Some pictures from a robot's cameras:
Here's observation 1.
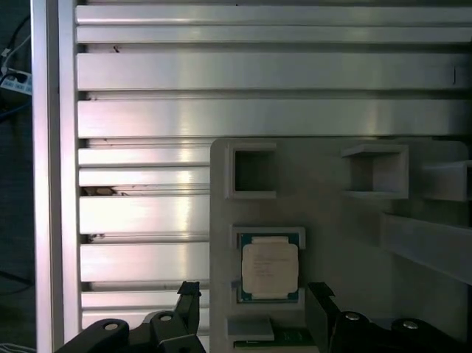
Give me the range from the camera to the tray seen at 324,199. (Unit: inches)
9.5 inches

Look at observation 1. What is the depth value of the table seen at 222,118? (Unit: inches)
9.6 inches

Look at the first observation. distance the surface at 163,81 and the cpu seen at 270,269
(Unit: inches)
6.9 inches

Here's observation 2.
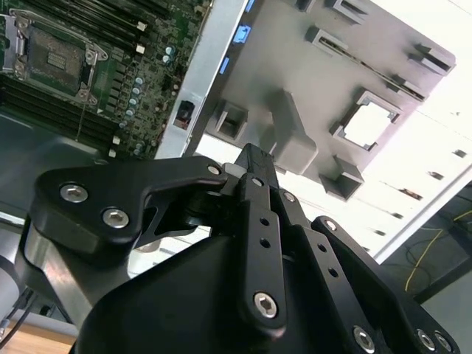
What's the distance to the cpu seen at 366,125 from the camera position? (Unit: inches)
13.6 inches

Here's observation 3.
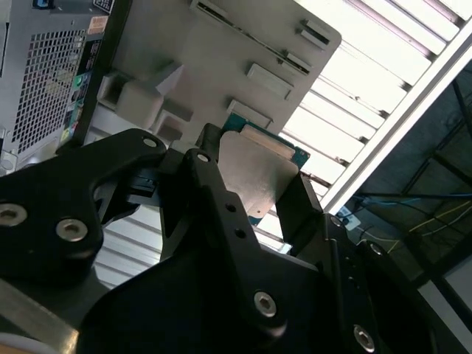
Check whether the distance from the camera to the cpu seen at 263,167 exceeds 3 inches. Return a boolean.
true

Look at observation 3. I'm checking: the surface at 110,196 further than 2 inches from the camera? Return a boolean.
true

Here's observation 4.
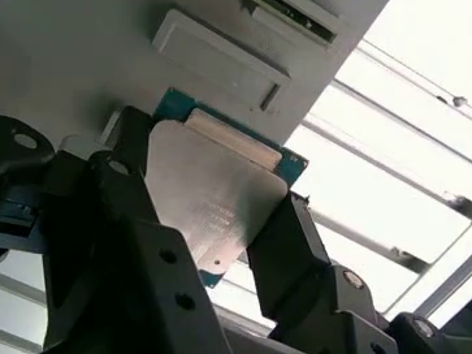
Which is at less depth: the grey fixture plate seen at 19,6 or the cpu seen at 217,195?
the cpu

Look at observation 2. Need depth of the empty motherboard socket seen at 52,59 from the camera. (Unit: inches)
12.6 inches

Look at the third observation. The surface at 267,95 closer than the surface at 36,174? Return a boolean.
false

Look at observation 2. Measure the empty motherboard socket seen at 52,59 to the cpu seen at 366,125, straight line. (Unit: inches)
14.4 inches

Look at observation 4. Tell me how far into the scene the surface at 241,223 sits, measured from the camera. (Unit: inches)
5.8 inches

